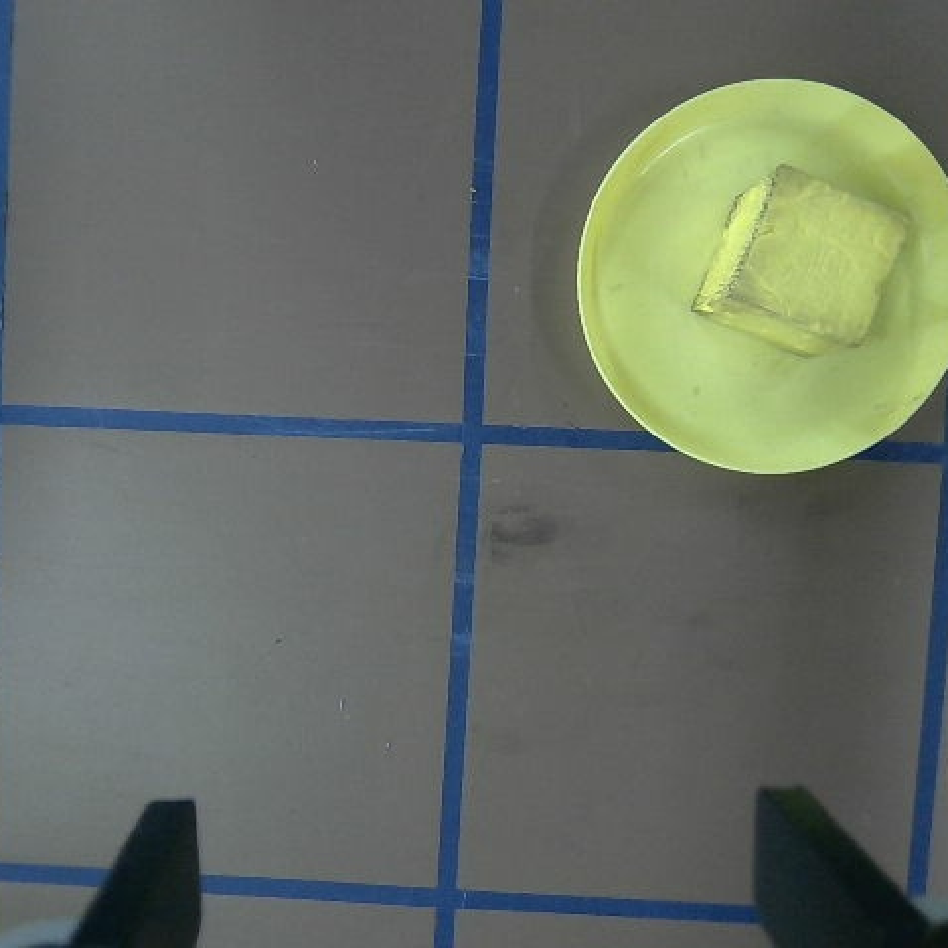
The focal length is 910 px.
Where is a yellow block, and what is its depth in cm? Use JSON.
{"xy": [804, 255], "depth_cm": 38.3}
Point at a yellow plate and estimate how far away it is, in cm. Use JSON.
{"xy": [654, 315], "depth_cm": 44.8}
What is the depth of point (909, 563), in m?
0.454
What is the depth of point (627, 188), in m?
0.441
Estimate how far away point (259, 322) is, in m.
0.455
